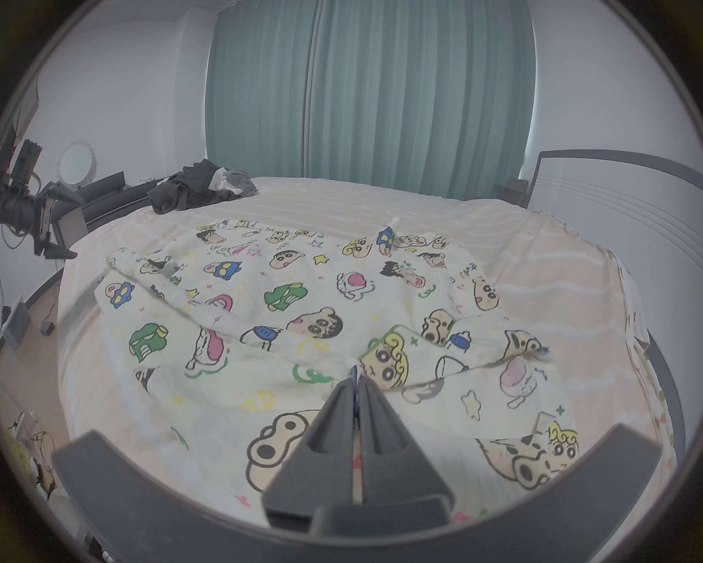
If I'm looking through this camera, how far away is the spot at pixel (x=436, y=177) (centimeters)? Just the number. 124.7
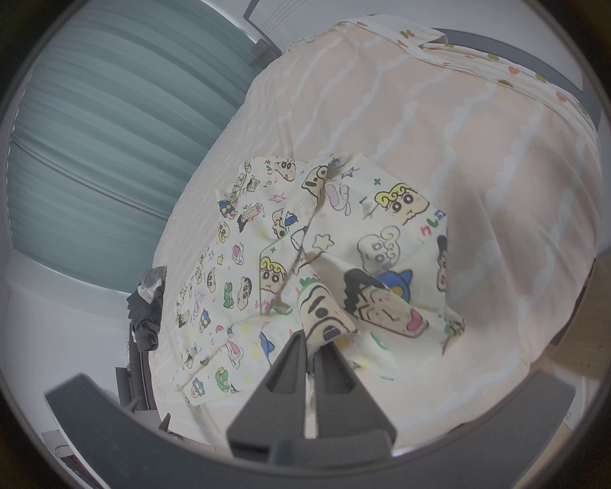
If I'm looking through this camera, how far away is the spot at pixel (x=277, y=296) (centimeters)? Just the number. 19.3
